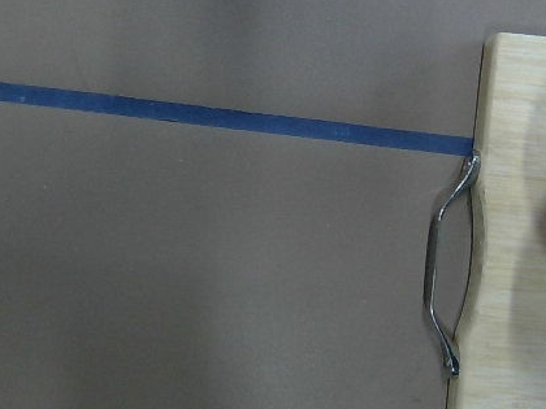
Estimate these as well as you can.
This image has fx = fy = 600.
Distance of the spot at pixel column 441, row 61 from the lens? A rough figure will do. approx. 32 centimeters
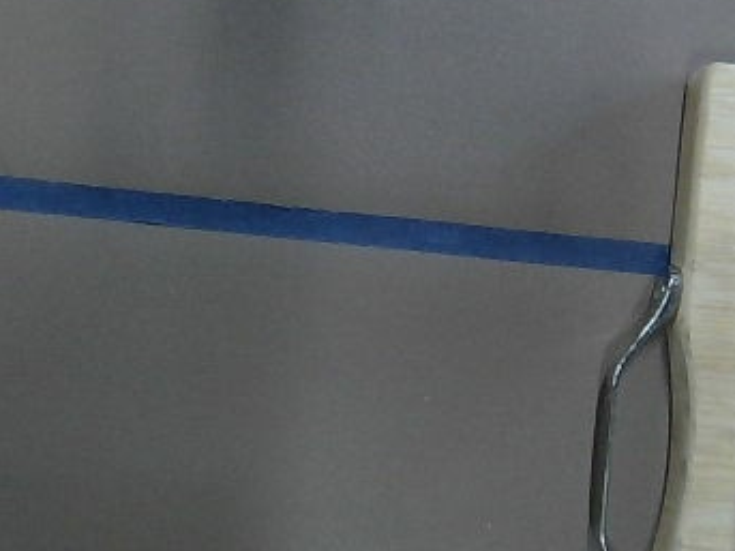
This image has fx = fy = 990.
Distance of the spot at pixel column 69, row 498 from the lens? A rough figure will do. approx. 30 centimeters
